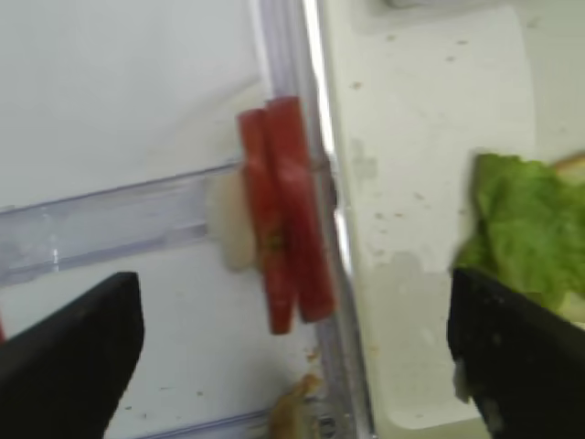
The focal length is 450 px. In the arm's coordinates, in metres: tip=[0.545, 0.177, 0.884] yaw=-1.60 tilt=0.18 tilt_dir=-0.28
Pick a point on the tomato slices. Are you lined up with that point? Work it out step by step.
Tomato slices: pixel (284, 247)
Where the gripper would land: (289, 251)
Error right in the picture ≈ -0.001 m
Error up in the picture ≈ 0.000 m
Picture right, in the arm's axes = (cos(yaw), sin(yaw)) = (cos(-1.60), sin(-1.60)) = (-0.029, -1.000)
Picture up, in the arm's axes = (-sin(yaw), cos(yaw)) = (1.000, -0.029)
Move = error right × picture right + error up × picture up = -0.001 × (-0.029, -1.000) + 0.000 × (1.000, -0.029) = (0.000, 0.001) m
Goal = tip + move = (0.545, 0.177) + (0.000, 0.001) = (0.545, 0.178) m
Length of the move = √(0.000² + 0.001²) = 0.001 m
Lined up (within 0.02 m)? 0.001 < 0.02, so yes
